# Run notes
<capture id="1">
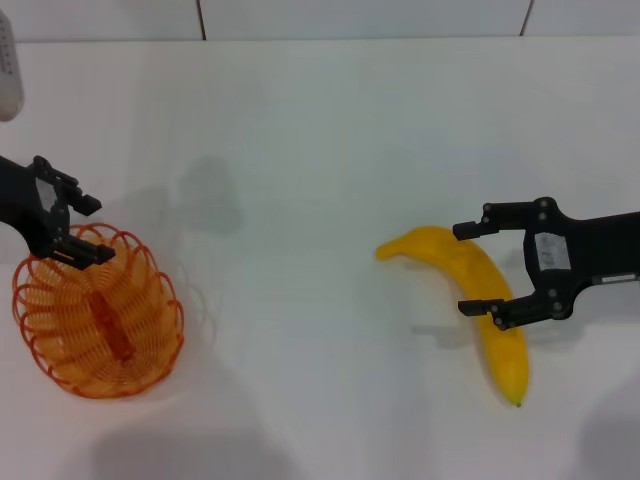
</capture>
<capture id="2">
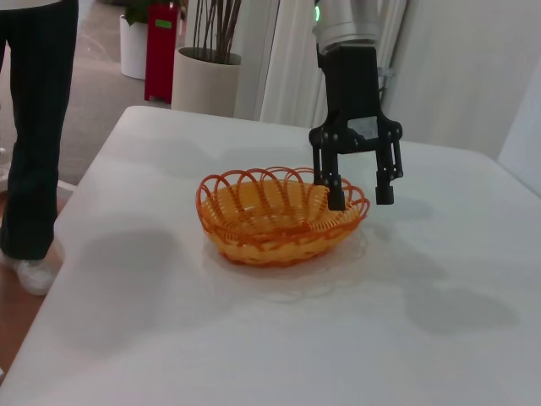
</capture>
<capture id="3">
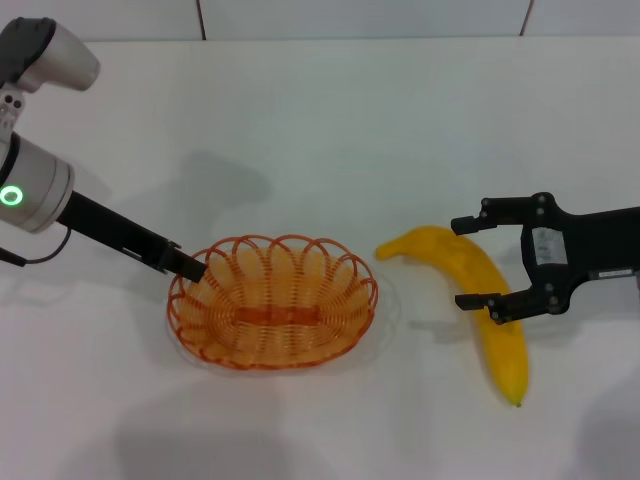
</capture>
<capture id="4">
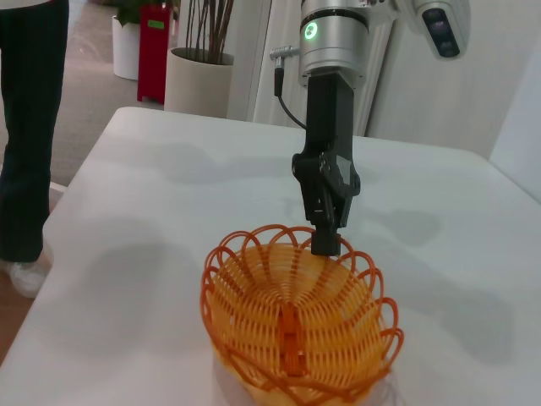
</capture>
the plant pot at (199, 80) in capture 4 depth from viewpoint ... 2.12 m
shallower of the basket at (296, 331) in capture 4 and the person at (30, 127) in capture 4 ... the basket
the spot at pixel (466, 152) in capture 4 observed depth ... 0.86 m
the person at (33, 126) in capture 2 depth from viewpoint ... 1.33 m
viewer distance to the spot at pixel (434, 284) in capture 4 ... 0.47 m
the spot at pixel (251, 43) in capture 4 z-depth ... 2.15 m
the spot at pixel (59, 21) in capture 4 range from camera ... 1.21 m
